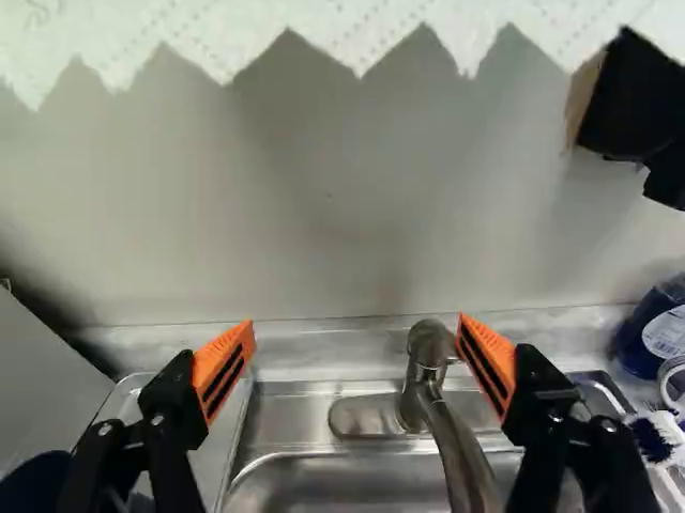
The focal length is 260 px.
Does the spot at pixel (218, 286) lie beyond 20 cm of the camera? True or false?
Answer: true
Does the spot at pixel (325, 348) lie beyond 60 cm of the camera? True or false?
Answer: false
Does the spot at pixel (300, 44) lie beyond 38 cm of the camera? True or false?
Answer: false
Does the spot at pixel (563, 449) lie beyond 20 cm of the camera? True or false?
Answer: false
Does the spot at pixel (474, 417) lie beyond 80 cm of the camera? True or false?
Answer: false
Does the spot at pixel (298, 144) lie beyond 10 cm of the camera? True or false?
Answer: true
